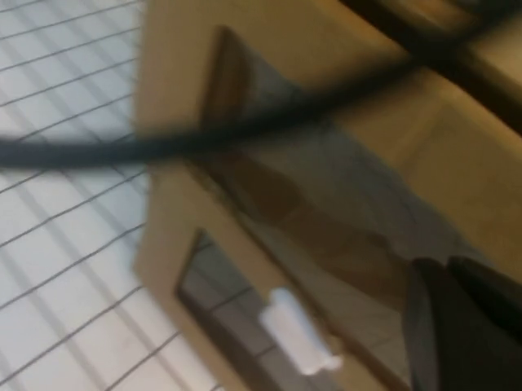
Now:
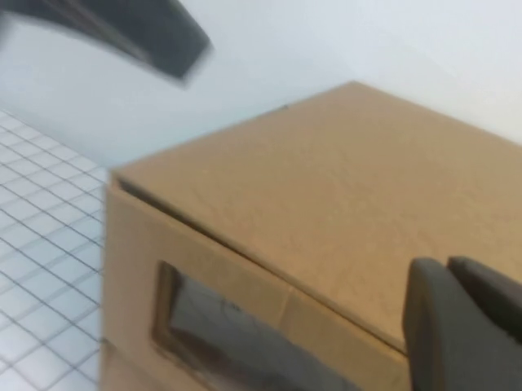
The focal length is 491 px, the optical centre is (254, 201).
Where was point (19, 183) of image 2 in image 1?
out of view
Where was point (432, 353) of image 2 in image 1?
on the gripper
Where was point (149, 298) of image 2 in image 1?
[210, 94]
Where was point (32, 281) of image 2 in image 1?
[89, 88]
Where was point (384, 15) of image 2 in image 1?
out of view
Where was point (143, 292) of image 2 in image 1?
[203, 83]
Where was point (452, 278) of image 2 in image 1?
on the gripper
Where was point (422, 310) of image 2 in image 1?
on the gripper
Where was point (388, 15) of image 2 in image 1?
out of view
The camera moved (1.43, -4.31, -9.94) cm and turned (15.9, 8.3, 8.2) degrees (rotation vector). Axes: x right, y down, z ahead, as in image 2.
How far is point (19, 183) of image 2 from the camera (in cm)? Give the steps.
Same point in image 1: out of view, so can't triangulate
Depth by eye ≈ 79.6 cm
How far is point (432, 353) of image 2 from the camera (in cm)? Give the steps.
Same point in image 1: it moves with the camera, so can't triangulate
Depth by eye ≈ 7.8 cm
